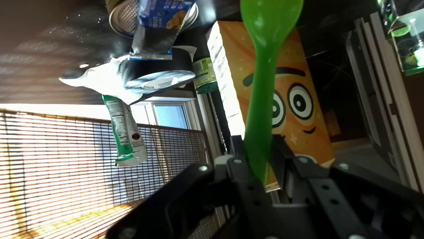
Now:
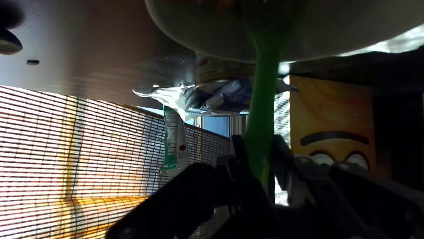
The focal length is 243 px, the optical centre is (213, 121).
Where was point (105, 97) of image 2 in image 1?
[30, 97]
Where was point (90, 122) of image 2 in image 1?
[28, 143]
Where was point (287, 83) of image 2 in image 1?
[217, 28]
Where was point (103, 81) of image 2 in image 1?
[19, 72]
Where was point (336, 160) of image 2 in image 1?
[280, 94]
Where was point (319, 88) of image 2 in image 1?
hidden
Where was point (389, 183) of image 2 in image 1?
on the gripper
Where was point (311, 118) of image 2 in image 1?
[247, 58]
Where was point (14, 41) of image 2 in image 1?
out of view
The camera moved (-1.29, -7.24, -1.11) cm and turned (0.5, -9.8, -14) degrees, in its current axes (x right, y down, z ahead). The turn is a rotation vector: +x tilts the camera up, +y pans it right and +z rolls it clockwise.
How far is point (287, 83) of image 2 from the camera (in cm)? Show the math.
Match in image 1: (217, 28)
Lens distortion: small
Corrected for the turn = (217, 28) rotated by (-0.5, 9.8, 14) degrees = (281, 37)
Disparity in y = 37 − 83 = -46 px
Pixels from centre = 37 − 121 = -84 px
Depth = (focal length × move down − pixels from centre × move ahead) ÷ disparity = (243 × (-7.24) − (-84) × (-1.11)) ÷ (-46) = (-1759.32 − 93.24) ÷ (-46) = -1852.56 ÷ (-46) = 40.3 cm
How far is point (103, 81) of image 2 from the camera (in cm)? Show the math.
Match in image 1: (19, 72)
Lens distortion: small
Corrected for the turn = (19, 72) rotated by (-0.5, 9.8, 14) degrees = (94, 43)
Disparity in y = 43 − 81 = -38 px
Pixels from centre = 43 − 121 = -78 px
Depth = (focal length × move down − pixels from centre × move ahead) ÷ disparity = (243 × (-7.24) − (-78) × (-1.11)) ÷ (-38) = (-1759.32 − 86.58) ÷ (-38) = -1845.9 ÷ (-38) = 48.6 cm
